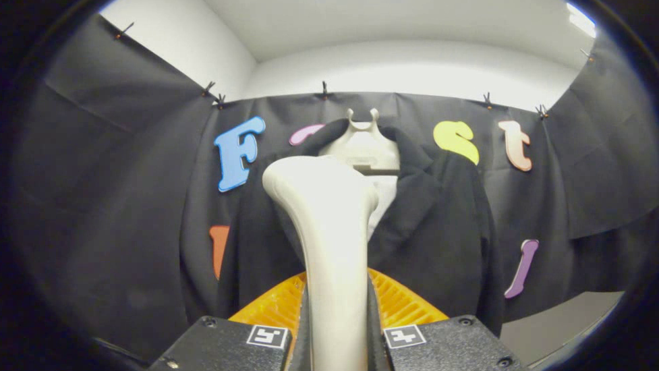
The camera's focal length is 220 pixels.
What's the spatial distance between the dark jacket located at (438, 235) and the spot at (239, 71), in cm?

210.3 centimeters

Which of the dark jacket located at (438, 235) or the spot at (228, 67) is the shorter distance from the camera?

the dark jacket located at (438, 235)

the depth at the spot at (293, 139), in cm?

88.1 centimeters

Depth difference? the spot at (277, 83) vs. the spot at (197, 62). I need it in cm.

45.6 centimeters

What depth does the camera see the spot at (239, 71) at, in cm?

160.6 centimeters

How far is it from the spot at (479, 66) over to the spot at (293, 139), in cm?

140.0 centimeters

